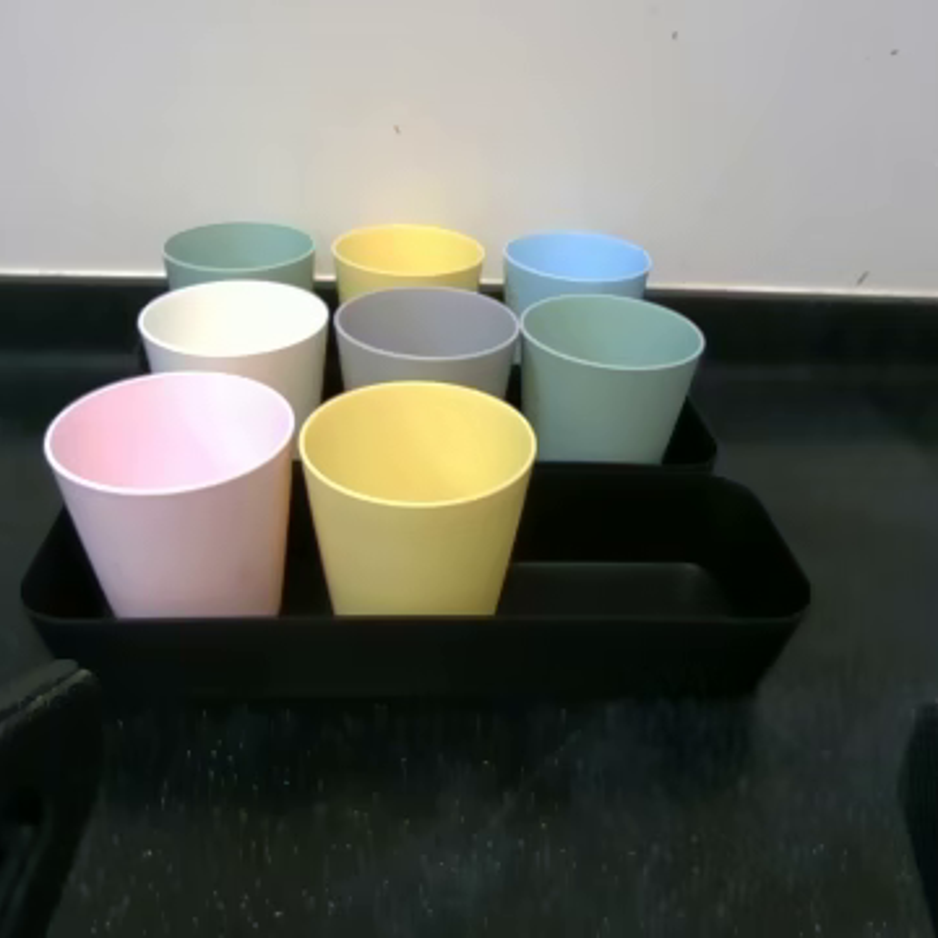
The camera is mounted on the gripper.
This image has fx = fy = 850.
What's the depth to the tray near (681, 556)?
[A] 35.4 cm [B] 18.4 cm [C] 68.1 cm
[A]
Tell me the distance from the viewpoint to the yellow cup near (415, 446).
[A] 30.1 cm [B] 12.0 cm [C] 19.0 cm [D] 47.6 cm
[A]
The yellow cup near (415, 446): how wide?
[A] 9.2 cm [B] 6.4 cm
[B]
